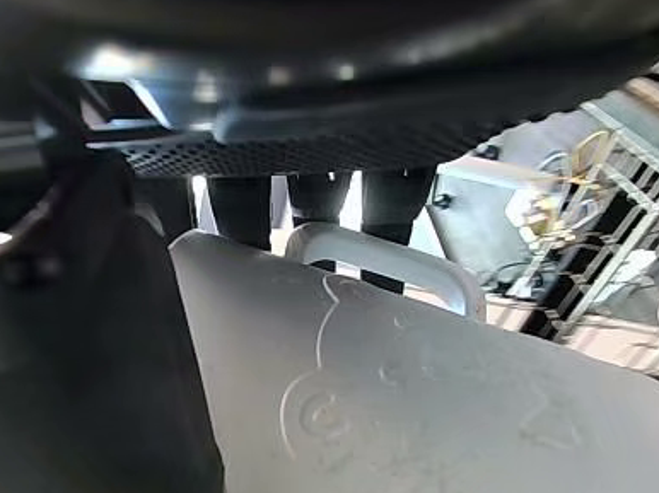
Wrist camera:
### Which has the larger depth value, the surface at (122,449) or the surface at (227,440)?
In this photo, of the surface at (122,449) and the surface at (227,440), the more distant one is the surface at (227,440).

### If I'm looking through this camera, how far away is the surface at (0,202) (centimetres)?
The estimated depth of the surface at (0,202) from the camera is 5.2 centimeters.

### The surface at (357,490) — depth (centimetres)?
The surface at (357,490) sits 7.8 centimeters from the camera.

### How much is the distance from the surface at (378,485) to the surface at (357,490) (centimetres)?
The vector from the surface at (378,485) to the surface at (357,490) has a length of 0.3 centimeters.

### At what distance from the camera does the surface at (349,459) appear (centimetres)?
The range from the camera to the surface at (349,459) is 8.0 centimeters.

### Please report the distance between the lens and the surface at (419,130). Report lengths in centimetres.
The distance between the lens and the surface at (419,130) is 7.2 centimeters.

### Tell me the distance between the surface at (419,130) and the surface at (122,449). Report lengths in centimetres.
The real-world distance between the surface at (419,130) and the surface at (122,449) is approximately 5.4 centimeters.

